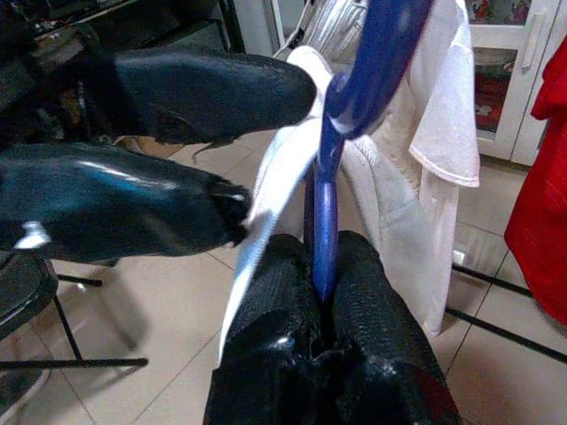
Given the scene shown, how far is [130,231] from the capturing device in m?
0.069

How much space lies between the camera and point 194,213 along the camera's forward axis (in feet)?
0.220

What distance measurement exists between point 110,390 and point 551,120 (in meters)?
1.223

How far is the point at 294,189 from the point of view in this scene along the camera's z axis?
8.4 centimetres

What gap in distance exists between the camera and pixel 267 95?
9.7 centimetres

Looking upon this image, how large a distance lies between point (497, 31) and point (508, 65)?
103 mm

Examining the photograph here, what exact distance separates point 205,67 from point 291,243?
0.180ft

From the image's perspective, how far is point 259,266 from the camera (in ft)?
0.250

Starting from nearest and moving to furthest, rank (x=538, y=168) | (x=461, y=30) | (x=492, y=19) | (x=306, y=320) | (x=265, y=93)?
(x=306, y=320) < (x=265, y=93) < (x=461, y=30) < (x=538, y=168) < (x=492, y=19)

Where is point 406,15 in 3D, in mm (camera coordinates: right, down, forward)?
(16, -24, 45)

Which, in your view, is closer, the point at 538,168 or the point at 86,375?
the point at 538,168

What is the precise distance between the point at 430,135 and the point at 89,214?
0.517 meters

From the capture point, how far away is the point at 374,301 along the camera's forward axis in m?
0.064

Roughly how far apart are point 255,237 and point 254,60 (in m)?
0.052

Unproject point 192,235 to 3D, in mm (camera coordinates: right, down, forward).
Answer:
(-17, 5, 69)

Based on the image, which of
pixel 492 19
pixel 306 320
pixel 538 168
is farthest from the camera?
pixel 492 19

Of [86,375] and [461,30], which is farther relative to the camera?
[86,375]

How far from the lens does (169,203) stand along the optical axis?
0.066 m

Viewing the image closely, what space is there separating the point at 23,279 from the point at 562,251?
1.135 m

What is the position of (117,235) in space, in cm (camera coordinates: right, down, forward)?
(-3.2, 0.5, 7.0)

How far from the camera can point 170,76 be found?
10.4 cm

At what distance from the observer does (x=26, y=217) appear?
6.9 centimetres

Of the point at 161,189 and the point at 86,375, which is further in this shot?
the point at 86,375
